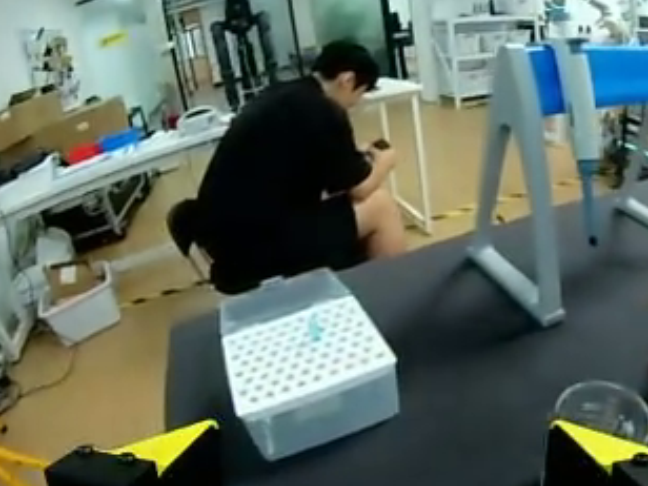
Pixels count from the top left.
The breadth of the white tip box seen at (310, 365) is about five inches.
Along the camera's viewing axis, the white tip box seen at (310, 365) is thirteen inches out.
